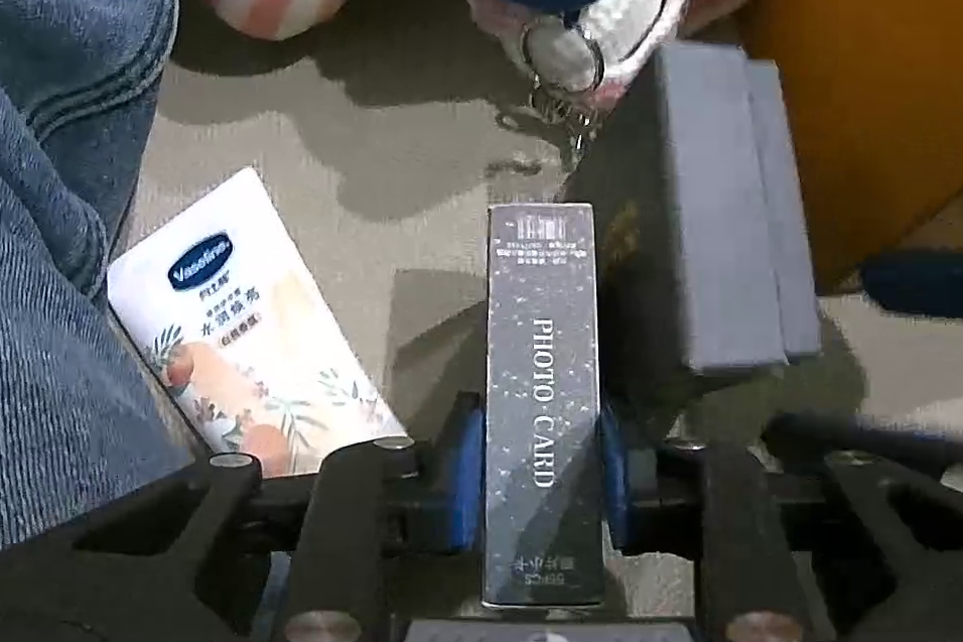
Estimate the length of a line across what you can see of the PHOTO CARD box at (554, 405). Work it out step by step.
True size ≈ 2.1 cm
Endpoints: (484, 405), (600, 405)
Size in pixels = 600 - 484 = 116 px
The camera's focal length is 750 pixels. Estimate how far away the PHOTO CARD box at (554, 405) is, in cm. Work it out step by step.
Distance = focal length × true size / size in pixels = 750 × 2.1 / 116 = 13.6 cm
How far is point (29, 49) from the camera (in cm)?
14.6
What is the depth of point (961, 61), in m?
0.15
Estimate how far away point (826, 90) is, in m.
0.21
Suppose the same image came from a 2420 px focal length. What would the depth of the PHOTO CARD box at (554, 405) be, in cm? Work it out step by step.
Distance = focal length × true size / size in pixels = 2420 × 2.1 / 116 = 43.8 cm
